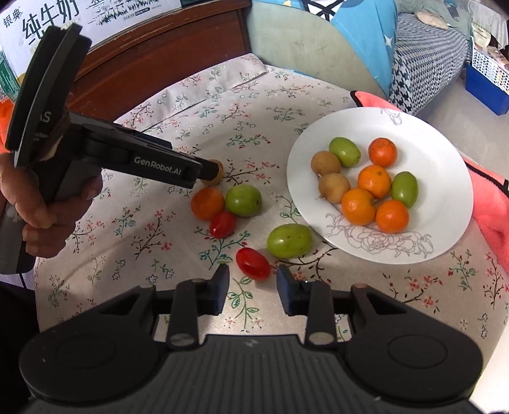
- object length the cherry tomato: 0.03 m
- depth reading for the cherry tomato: 0.18 m
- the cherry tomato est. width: 0.02 m
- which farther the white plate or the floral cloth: the floral cloth
